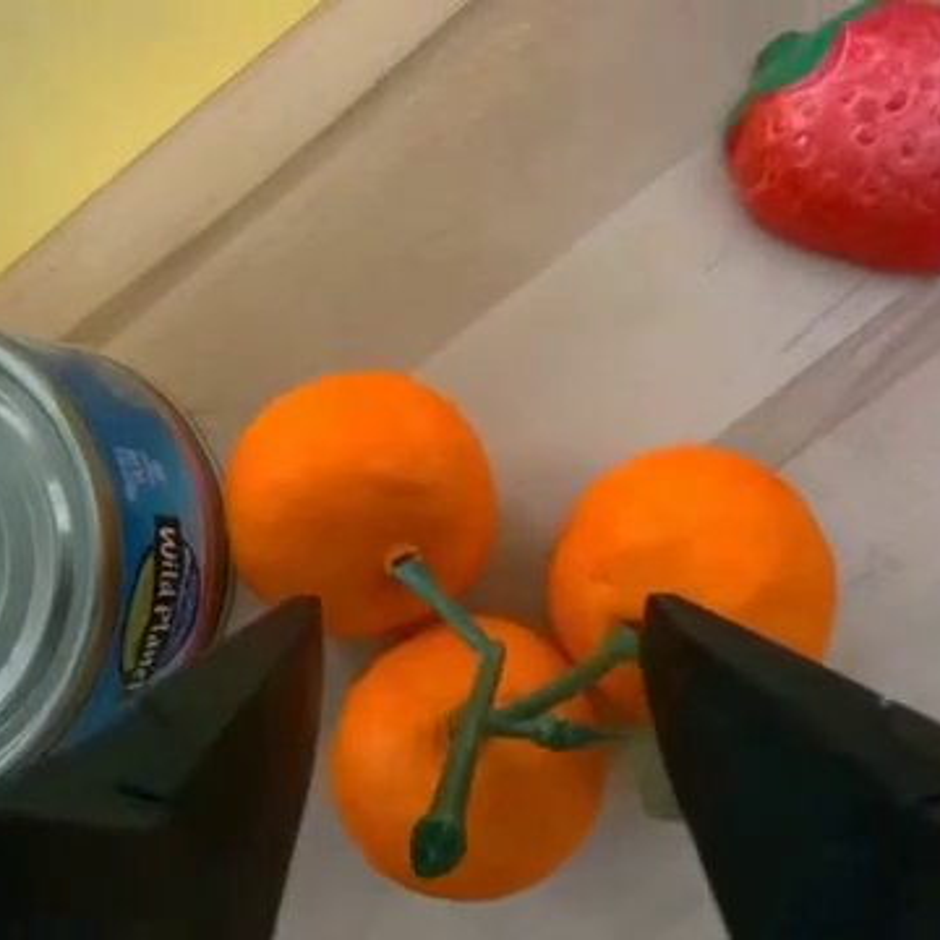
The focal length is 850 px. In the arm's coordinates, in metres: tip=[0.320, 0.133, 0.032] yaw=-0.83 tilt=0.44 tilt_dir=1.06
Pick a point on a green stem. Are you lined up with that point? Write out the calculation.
Green stem: pixel (442, 826)
Spot straight below the gripper: (493, 619)
Error right in the image ≈ -0.003 m
Error up in the image ≈ -0.016 m
Image right, in the arm's axes = (cos(yaw), sin(yaw)) = (cos(-0.83), sin(-0.83)) = (0.675, -0.738)
Image up, in the arm's axes = (-sin(yaw), cos(yaw)) = (0.738, 0.675)
Move = error right · image right + error up · image up = -0.003 · (0.675, -0.738) + (-0.016) · (0.738, 0.675) = (-0.014, -0.009) m
Goal = tip + move = (0.320, 0.133) + (-0.014, -0.009) = (0.306, 0.124) m
Distance to move = √((-0.014)² + (-0.009)²) = 0.017 m
Lined up (within 0.02 m)? 0.017 < 0.02, so yes
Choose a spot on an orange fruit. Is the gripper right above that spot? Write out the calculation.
Orange fruit: pixel (693, 526)
Spot straight below the gripper: (493, 619)
Error right in the image ≈ 0.028 m
Error up in the image ≈ 0.013 m
Image right, in the arm's axes = (cos(yaw), sin(yaw)) = (cos(-0.83), sin(-0.83)) = (0.675, -0.738)
Image up, in the arm's axes = (-sin(yaw), cos(yaw)) = (0.738, 0.675)
Move = error right · image right + error up · image up = 0.028 · (0.675, -0.738) + 0.013 · (0.738, 0.675) = (0.028, -0.012) m
Goal = tip + move = (0.320, 0.133) + (0.028, -0.012) = (0.348, 0.121) m
Distance to move = √(0.028² + (-0.012)²) = 0.030 m
Lined up (within 0.02 m)? 0.030 ≥ 0.02, so no
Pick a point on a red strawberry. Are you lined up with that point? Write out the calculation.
Red strawberry: pixel (865, 121)
Spot straight below the gripper: (493, 619)
Error right in the image ≈ 0.058 m
Error up in the image ≈ 0.076 m
Image right, in the arm's axes = (cos(yaw), sin(yaw)) = (cos(-0.83), sin(-0.83)) = (0.675, -0.738)
Image up, in the arm's axes = (-sin(yaw), cos(yaw)) = (0.738, 0.675)
Move = error right · image right + error up · image up = 0.058 · (0.675, -0.738) + 0.076 · (0.738, 0.675) = (0.095, 0.008) m
Goal = tip + move = (0.320, 0.133) + (0.095, 0.008) = (0.415, 0.141) m
Distance to move = √(0.095² + 0.008²) = 0.095 m
Lined up (within 0.02 m)? 0.095 ≥ 0.02, so no
